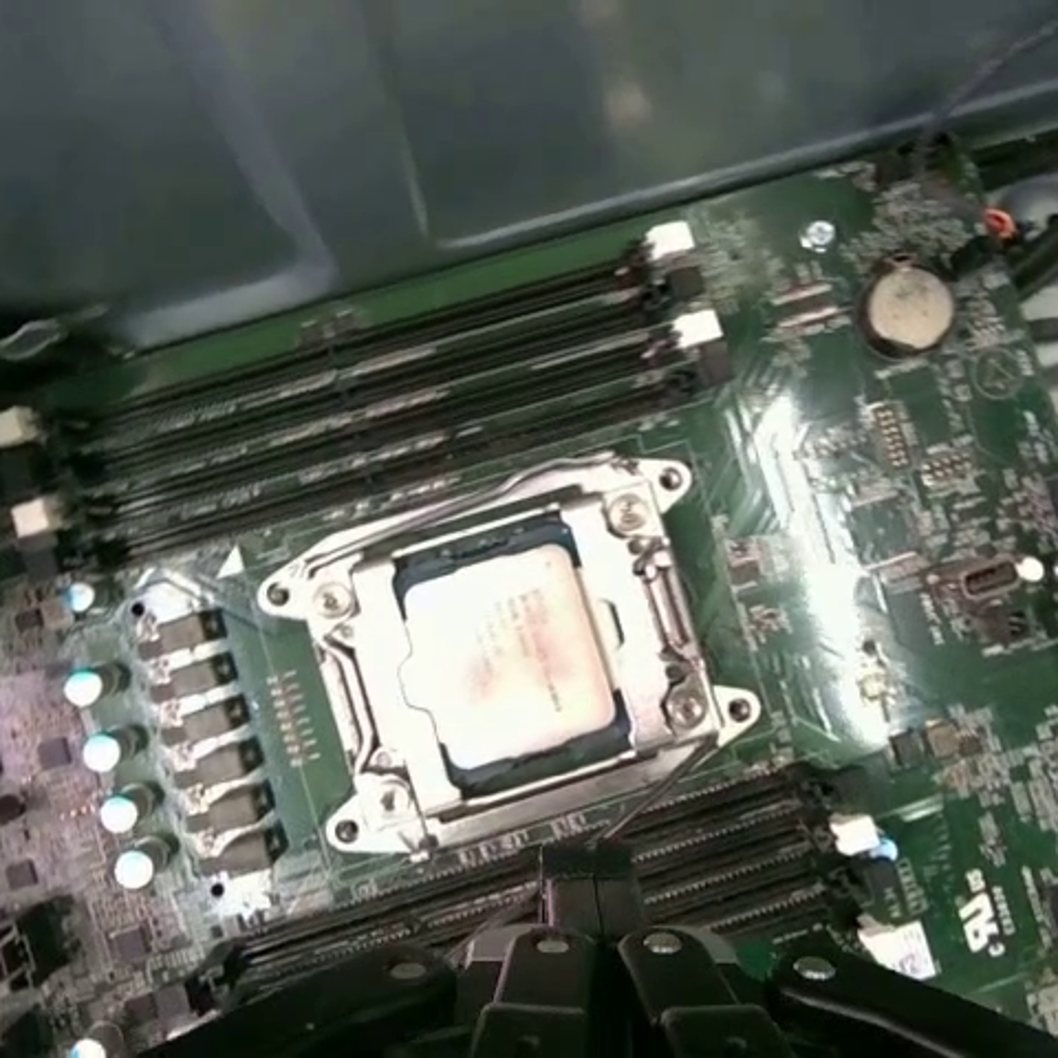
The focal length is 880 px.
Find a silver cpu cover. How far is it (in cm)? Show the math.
Pixel: (514, 673)
Endpoints: (332, 705), (681, 602)
Span in the image = sqrt((681 - 332)^2 + (705 - 602)^2) = 364 px
True span ≈ 8.2 cm
Depth = focal length * true span / span in the image = 880 * 8.2 / 364 = 19.8 cm
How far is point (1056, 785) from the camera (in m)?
0.206
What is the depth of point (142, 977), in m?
0.195
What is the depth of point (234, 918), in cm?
19.6
